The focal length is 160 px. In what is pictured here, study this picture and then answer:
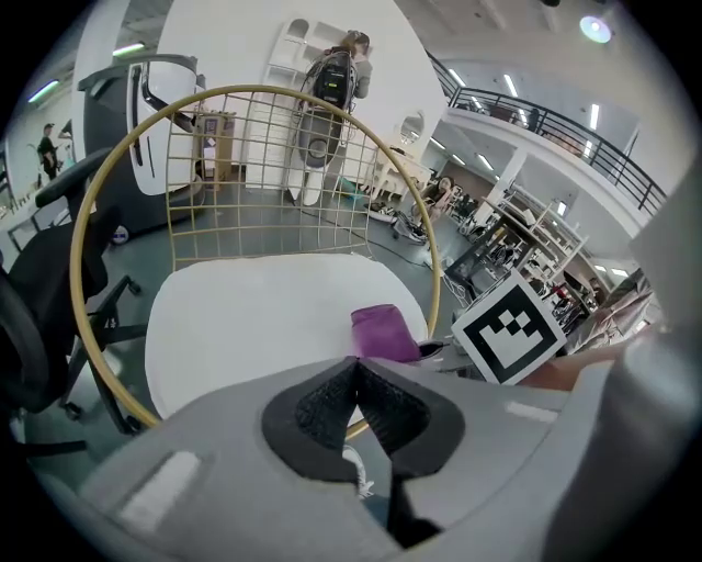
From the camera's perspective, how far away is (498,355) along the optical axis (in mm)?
92

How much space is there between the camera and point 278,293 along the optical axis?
244 millimetres

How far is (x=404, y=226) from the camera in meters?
1.707

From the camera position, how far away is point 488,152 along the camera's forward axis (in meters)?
3.570

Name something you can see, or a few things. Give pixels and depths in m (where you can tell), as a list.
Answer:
- gold-ringed chair (78, 274)
- purple cloth (385, 332): 0.199 m

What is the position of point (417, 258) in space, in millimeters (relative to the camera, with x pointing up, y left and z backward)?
(171, -603, -1498)

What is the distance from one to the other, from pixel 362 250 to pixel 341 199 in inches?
40.35

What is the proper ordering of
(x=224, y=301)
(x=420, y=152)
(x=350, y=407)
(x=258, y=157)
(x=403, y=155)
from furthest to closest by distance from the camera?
(x=420, y=152)
(x=403, y=155)
(x=258, y=157)
(x=224, y=301)
(x=350, y=407)

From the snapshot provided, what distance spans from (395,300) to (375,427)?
237 mm

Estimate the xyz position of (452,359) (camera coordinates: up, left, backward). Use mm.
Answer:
(-80, -95, -136)

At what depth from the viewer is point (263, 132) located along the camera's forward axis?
1.072m

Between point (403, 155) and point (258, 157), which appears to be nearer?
point (258, 157)

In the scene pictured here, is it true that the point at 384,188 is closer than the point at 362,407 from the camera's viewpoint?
No

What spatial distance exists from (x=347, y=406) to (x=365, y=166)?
2821mm

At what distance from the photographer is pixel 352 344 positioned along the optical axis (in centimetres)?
22.3

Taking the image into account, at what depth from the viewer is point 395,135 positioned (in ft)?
6.570

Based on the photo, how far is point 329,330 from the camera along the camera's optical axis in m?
0.234

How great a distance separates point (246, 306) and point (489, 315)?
27.2 centimetres
